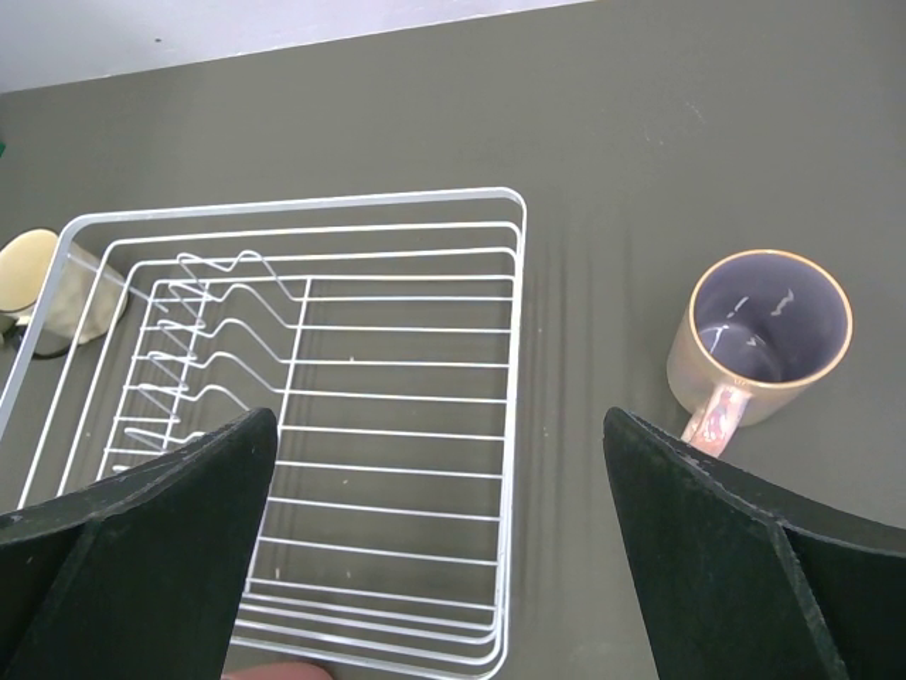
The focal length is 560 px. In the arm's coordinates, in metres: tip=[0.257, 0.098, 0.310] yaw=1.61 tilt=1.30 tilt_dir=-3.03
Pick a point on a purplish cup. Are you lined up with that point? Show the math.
Purplish cup: pixel (765, 342)
Where the gripper would land if it went straight down: (535, 529)
Error right in the image ≈ 0.177 m
Error up in the image ≈ 0.126 m
Image right, in the arm's axes = (cos(yaw), sin(yaw)) = (cos(1.61), sin(1.61)) = (-0.039, 0.999)
Image up, in the arm's axes = (-sin(yaw), cos(yaw)) = (-0.999, -0.039)
Move = error right × image right + error up × image up = 0.177 × (-0.039, 0.999) + 0.126 × (-0.999, -0.039) = (-0.133, 0.172) m
Target = tip + move = (0.257, 0.098) + (-0.133, 0.172) = (0.124, 0.270) m
Distance to move = √((-0.133)² + 0.172²) = 0.217 m
Lined up (within 0.02 m)? 0.217 ≥ 0.02, so no
